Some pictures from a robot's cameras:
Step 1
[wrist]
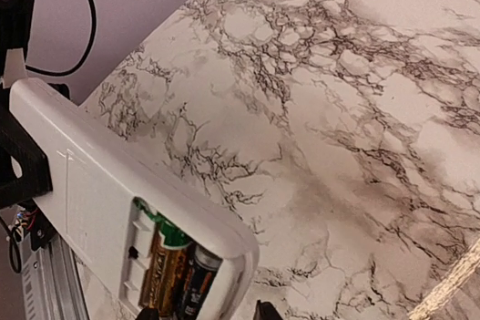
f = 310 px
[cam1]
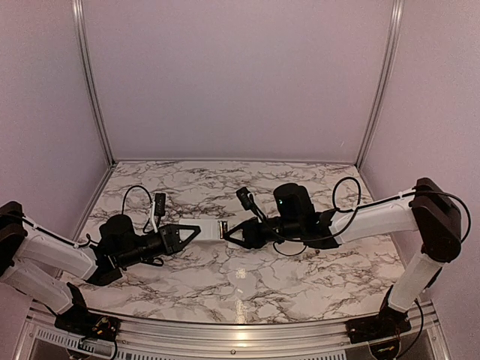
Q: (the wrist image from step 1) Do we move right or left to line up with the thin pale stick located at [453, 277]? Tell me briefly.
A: Going by the photo, right.
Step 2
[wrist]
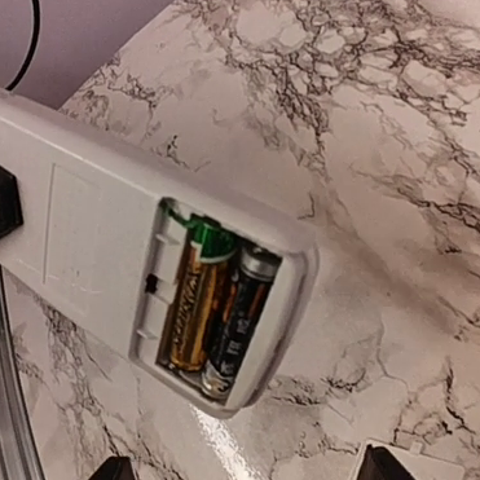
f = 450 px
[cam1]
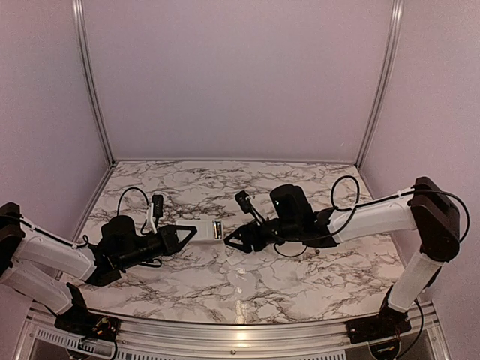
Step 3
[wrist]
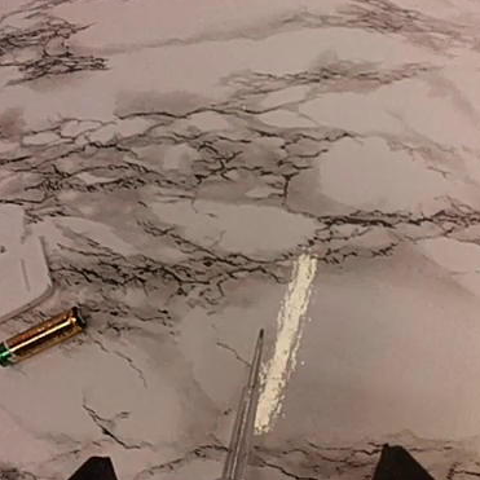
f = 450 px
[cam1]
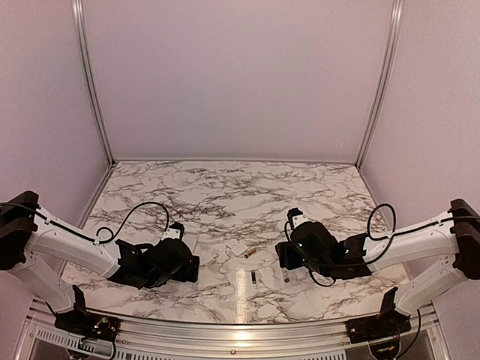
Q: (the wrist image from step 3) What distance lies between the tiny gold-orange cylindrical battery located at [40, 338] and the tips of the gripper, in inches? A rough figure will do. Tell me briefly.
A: My estimate: 4 in.
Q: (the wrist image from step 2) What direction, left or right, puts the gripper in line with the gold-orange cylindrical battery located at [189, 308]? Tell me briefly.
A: Left, as far as I can tell.
